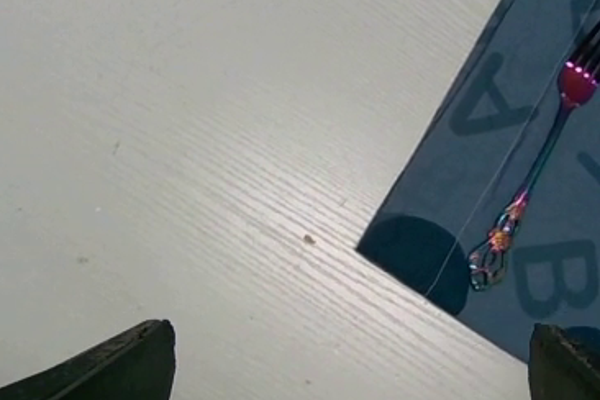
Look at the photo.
Input: For this image, determine the depth of the fork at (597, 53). (Unit: inches) Round it. Leave out the unit.
Output: 17
Input: What lateral offset separates the fork from the gripper's fingertips (inches)? Round it.
Output: right 6
